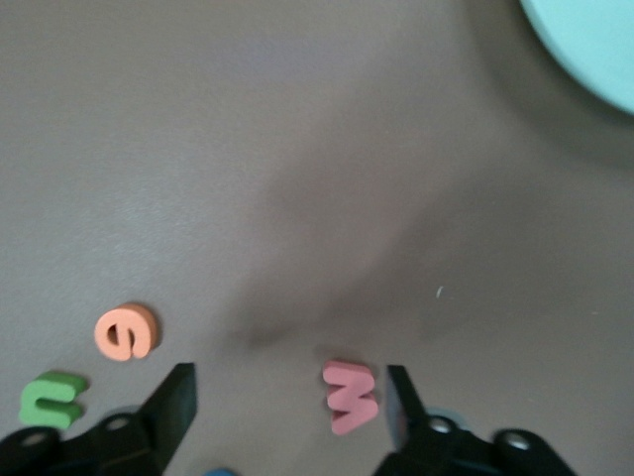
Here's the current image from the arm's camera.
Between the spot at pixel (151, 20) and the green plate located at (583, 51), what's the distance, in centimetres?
19.2 centimetres.
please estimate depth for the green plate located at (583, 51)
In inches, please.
6.6 inches.
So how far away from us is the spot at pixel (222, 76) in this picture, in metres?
0.174 metres.
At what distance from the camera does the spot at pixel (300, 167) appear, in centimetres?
18.0 centimetres.
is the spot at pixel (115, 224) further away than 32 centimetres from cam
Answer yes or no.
No.
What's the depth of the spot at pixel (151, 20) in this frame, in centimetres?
17.1 centimetres.
